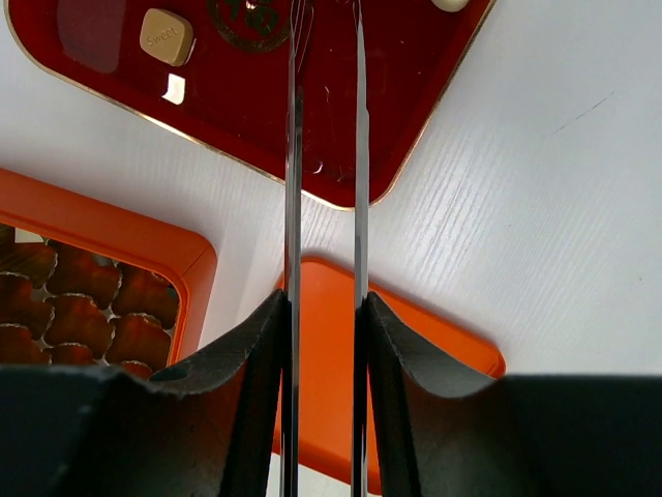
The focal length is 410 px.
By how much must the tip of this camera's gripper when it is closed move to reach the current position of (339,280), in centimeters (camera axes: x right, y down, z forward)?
(0.8, 0.5, 14.0)

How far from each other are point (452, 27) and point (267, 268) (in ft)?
0.63

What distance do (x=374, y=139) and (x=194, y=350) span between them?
20.8 centimetres

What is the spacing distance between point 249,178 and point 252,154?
21 mm

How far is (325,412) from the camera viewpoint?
1.129ft

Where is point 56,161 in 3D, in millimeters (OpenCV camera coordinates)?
(-187, -59, 271)

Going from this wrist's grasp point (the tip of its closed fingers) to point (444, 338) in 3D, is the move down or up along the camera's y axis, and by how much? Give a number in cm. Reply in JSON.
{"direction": "down", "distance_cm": 5.0}

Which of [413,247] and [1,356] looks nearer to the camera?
[413,247]

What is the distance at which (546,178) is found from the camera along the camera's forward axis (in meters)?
0.26

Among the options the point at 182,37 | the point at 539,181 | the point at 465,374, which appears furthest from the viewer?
the point at 539,181

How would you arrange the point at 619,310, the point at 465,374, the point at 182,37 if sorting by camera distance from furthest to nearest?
the point at 619,310, the point at 182,37, the point at 465,374

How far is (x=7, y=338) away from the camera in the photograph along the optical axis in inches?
11.74

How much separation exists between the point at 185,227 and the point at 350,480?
266 mm

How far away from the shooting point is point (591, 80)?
23.1 centimetres

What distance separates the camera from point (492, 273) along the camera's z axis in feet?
0.93

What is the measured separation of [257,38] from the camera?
0.767 feet

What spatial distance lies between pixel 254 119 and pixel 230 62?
0.04m

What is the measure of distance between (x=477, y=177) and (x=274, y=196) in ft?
0.43

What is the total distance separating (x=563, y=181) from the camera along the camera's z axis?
0.26 m

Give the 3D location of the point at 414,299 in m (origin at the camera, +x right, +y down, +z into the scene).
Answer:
(0.060, 0.038, 0.296)

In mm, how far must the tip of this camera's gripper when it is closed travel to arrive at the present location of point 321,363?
189

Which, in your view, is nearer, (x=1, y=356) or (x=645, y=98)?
(x=645, y=98)

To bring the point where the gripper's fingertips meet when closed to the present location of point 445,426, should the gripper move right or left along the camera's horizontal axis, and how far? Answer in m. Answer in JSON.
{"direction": "right", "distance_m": 0.017}

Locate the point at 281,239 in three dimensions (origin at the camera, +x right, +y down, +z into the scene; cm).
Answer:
(-3.6, -0.6, 28.4)

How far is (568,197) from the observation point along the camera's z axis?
259mm

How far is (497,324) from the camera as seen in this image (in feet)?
0.98

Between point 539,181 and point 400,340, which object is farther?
point 539,181
